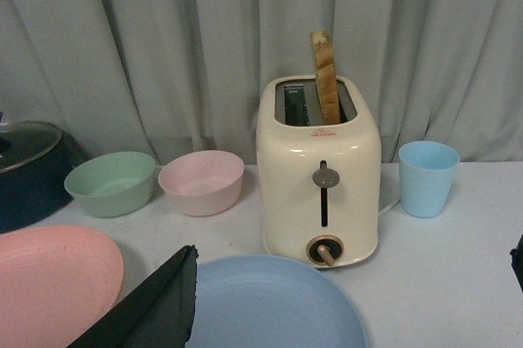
In this image, the blue plate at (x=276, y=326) sits on the gripper's left.
Seen from the camera, the cream toaster lies at a depth of 369mm.
The estimated depth of the blue plate from the camera is 374mm.
